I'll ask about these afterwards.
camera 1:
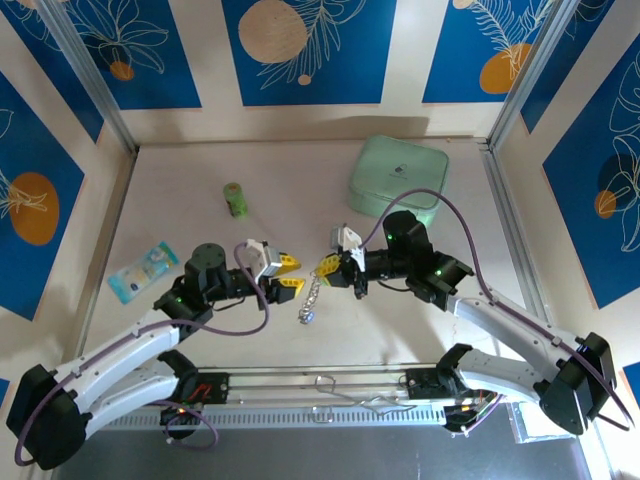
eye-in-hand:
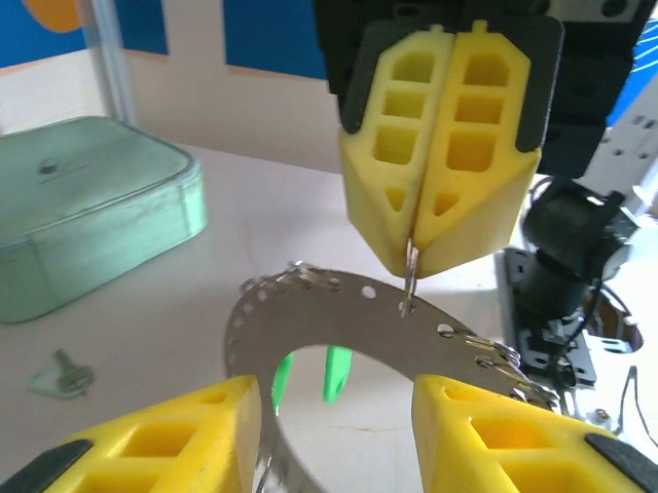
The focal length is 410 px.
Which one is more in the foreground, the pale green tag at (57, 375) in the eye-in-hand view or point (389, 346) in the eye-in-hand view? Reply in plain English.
Between the pale green tag at (57, 375) in the eye-in-hand view and point (389, 346) in the eye-in-hand view, the one closer to the camera is point (389, 346) in the eye-in-hand view.
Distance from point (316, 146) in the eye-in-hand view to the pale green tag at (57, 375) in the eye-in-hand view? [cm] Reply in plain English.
The actual distance between the pale green tag at (57, 375) in the eye-in-hand view and point (316, 146) in the eye-in-hand view is close to 55.3 centimeters.
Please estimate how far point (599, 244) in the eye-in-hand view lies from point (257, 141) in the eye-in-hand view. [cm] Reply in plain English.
Point (599, 244) in the eye-in-hand view and point (257, 141) in the eye-in-hand view sit about 60.6 centimeters from each other.
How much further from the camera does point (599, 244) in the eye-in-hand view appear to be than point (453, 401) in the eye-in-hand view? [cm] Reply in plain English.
How much farther point (599, 244) in the eye-in-hand view is than point (453, 401) in the eye-in-hand view from the camera: 27.5 centimeters.
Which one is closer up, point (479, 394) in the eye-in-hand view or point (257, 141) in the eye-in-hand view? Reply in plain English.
Measured from the camera, the closer of point (479, 394) in the eye-in-hand view and point (257, 141) in the eye-in-hand view is point (479, 394) in the eye-in-hand view.
